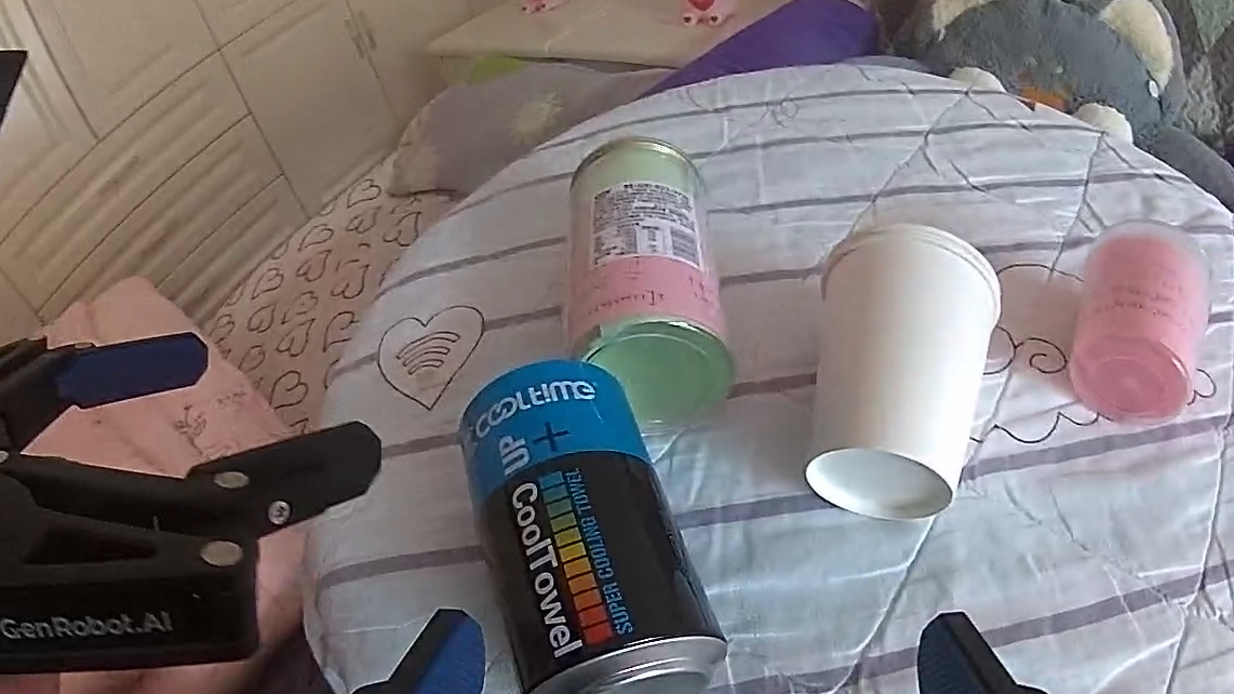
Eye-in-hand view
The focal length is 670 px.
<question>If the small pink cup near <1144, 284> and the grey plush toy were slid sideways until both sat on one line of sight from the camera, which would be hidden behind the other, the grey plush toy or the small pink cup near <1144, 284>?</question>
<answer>the grey plush toy</answer>
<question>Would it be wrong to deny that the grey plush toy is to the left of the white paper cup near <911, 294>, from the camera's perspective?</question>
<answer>no</answer>
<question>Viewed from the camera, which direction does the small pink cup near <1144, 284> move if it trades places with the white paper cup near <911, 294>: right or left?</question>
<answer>left</answer>
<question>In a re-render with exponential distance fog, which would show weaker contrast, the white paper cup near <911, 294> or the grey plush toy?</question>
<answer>the grey plush toy</answer>
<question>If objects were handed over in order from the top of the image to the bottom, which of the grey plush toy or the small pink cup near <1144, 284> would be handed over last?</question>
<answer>the small pink cup</answer>
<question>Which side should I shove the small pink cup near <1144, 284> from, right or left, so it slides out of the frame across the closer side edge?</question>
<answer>left</answer>
